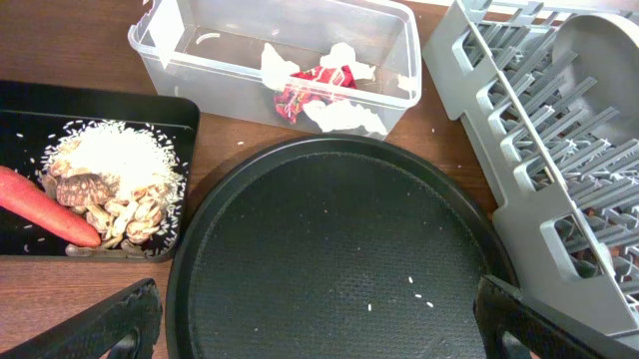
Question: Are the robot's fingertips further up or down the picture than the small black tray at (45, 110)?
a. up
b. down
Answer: b

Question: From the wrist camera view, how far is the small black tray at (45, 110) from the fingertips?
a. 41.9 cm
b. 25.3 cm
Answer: a

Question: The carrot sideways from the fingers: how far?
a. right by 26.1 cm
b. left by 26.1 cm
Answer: b

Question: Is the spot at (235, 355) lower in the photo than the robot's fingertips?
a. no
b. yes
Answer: b

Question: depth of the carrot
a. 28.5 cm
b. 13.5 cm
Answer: a

